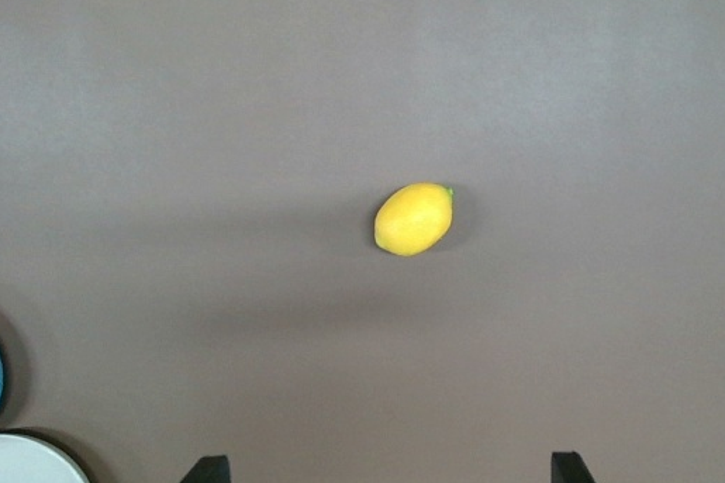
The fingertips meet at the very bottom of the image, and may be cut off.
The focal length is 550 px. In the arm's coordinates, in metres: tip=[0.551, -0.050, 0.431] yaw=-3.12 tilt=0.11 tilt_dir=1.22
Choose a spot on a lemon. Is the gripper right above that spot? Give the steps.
Lemon: at (414, 218)
Where the gripper would land: (428, 239)
Error right in the picture: about -0.013 m
Error up in the picture: about 0.022 m
Picture right, in the arm's axes = (cos(yaw), sin(yaw)) = (cos(-3.12), sin(-3.12)) = (-1.000, -0.022)
Picture up, in the arm's axes = (-sin(yaw), cos(yaw)) = (0.022, -1.000)
Move = error right * picture right + error up * picture up = -0.013 * (-1.000, -0.022) + 0.022 * (0.022, -1.000) = (0.013, -0.022) m
Target = tip + move = (0.551, -0.050) + (0.013, -0.022) = (0.564, -0.072) m
Distance to move = sqrt(0.013^2 + (-0.022)^2) = 0.026 m
Lined up (within 0.02 m)? 0.026 >= 0.02, so no
